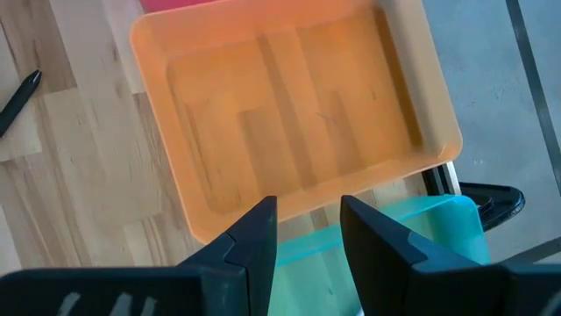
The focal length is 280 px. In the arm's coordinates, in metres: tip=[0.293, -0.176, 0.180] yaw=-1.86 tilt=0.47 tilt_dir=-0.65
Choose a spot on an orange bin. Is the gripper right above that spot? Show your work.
Orange bin: at (289, 114)
Spot straight below the gripper: (264, 189)
Gap right in the image: about 0.025 m
Gap up in the image: about 0.080 m
Image right, in the arm's axes = (cos(yaw), sin(yaw)) = (cos(-1.86), sin(-1.86)) = (-0.285, -0.958)
Image up, in the arm's axes = (-sin(yaw), cos(yaw)) = (0.958, -0.285)
Move = gap right * image right + gap up * image up = 0.025 * (-0.285, -0.958) + 0.080 * (0.958, -0.285) = (0.070, -0.047) m
Target = tip + move = (0.293, -0.176) + (0.070, -0.047) = (0.363, -0.223) m
Length of the move = sqrt(0.070^2 + (-0.047)^2) = 0.084 m
Lined up (within 0.02 m)? 0.084 >= 0.02, so no
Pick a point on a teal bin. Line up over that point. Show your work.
Teal bin: at (438, 233)
Spot straight below the gripper: (264, 189)
Gap right in the image: about 0.200 m
Gap up in the image: about -0.050 m
Image right, in the arm's axes = (cos(yaw), sin(yaw)) = (cos(-1.86), sin(-1.86)) = (-0.285, -0.958)
Image up, in the arm's axes = (-sin(yaw), cos(yaw)) = (0.958, -0.285)
Move = gap right * image right + gap up * image up = 0.200 * (-0.285, -0.958) + (-0.050) * (0.958, -0.285) = (-0.105, -0.177) m
Target = tip + move = (0.293, -0.176) + (-0.105, -0.177) = (0.188, -0.353) m
Length of the move = sqrt((-0.105)^2 + (-0.177)^2) = 0.206 m
Lined up before the move (within 0.02 m)? 0.206 >= 0.02, so no
